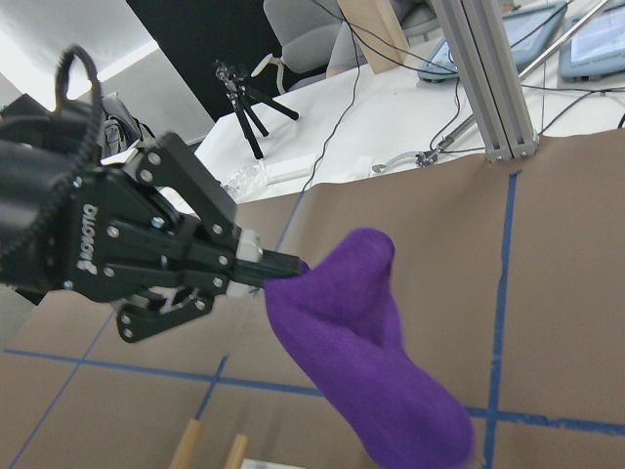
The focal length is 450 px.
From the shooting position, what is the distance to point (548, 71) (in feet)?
2.998

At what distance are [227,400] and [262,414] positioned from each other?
0.246 feet

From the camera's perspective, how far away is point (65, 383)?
893mm

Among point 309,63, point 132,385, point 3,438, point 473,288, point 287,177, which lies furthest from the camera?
point 309,63

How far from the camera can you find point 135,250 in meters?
0.250

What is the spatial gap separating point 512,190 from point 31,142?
1.864ft

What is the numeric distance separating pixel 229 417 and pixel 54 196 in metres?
0.475

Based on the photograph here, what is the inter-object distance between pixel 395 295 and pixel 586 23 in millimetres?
727

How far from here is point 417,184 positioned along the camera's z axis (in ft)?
2.411

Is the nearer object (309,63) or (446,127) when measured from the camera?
(446,127)

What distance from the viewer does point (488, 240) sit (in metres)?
0.586

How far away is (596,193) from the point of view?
546mm

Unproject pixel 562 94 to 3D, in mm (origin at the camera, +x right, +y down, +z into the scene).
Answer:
(470, -262, 852)

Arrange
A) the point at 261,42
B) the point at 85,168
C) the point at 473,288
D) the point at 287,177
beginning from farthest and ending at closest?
the point at 261,42
the point at 287,177
the point at 473,288
the point at 85,168

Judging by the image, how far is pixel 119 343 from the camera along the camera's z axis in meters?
0.885

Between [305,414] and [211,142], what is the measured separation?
128.9cm

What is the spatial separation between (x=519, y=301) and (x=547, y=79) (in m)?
0.598

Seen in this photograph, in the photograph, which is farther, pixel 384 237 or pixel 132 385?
pixel 132 385

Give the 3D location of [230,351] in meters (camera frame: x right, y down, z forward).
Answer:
(-0.129, 0.184, 0.703)

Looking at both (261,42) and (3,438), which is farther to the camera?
(261,42)

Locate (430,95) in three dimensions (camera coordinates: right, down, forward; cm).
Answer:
(28.4, -33.5, 110.0)

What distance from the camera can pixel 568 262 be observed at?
0.507 meters

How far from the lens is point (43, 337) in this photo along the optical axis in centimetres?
108.2
